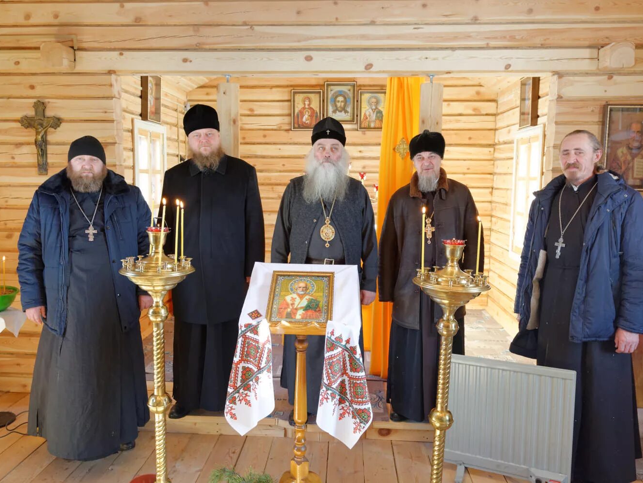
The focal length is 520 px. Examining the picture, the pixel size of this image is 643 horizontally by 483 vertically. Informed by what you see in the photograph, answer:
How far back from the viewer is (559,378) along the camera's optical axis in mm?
2931

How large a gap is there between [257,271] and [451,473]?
1.87m

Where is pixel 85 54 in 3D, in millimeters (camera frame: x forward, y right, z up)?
(3954, -1796, 1417)

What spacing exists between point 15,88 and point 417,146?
313 cm

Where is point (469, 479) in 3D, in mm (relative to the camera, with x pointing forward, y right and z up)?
(3213, 902, -1451)

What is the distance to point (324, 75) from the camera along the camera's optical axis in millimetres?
3972

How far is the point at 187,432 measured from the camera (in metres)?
3.72

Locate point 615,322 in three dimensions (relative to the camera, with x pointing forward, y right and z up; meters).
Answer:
(3.00, 1.66, -0.46)

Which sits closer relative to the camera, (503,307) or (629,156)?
(629,156)

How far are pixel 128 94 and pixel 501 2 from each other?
3.71 meters

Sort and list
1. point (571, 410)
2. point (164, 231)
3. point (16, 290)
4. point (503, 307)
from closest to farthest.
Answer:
1. point (164, 231)
2. point (571, 410)
3. point (16, 290)
4. point (503, 307)

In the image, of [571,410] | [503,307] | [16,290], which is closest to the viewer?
[571,410]

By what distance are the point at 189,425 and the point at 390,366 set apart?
1488mm

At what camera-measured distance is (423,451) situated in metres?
3.53

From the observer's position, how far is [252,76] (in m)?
4.00

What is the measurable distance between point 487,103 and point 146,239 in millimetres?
5450

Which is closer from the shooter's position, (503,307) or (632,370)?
(632,370)

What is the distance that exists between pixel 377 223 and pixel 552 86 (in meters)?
1.67

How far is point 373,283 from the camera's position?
3501 millimetres

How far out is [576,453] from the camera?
124 inches

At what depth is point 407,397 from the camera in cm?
364

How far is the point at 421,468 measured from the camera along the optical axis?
3.31 m

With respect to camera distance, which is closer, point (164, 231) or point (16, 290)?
point (164, 231)
